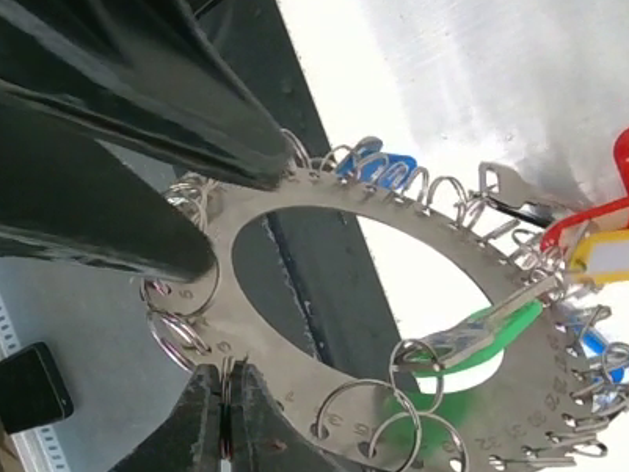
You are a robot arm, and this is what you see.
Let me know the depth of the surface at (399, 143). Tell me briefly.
The depth of the surface at (399, 143) is 35.4cm.

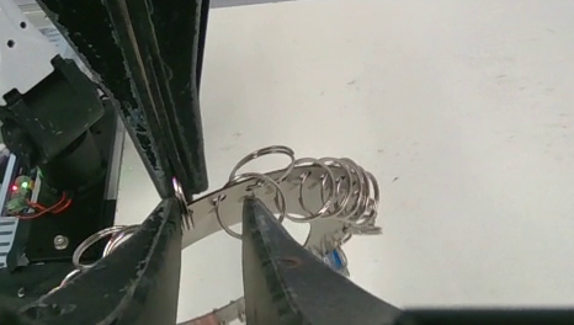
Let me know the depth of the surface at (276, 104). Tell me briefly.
The depth of the surface at (276, 104) is 58.4cm.

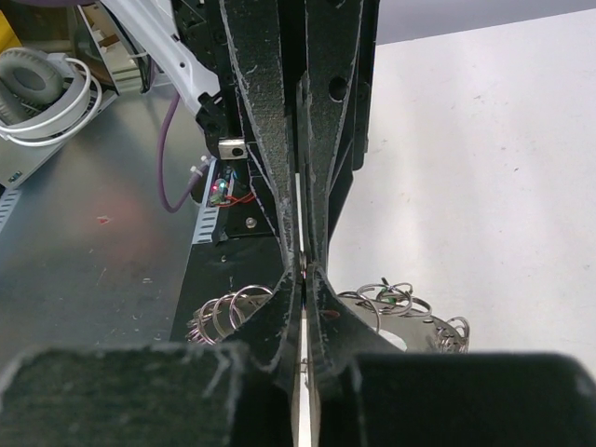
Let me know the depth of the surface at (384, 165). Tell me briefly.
The depth of the surface at (384, 165) is 51.1cm.

